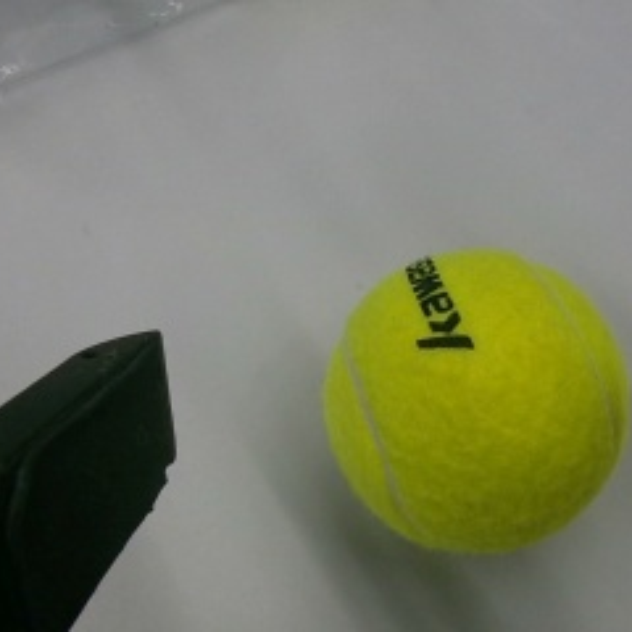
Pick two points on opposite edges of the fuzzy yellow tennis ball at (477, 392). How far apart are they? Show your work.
Physical span ~ 5.9 cm
Edge pixels: (477, 251), (477, 551)
Span in pixels = 551 - 251 = 300 px
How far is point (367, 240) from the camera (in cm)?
18.7
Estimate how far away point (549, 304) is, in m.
0.109
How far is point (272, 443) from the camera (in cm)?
15.9
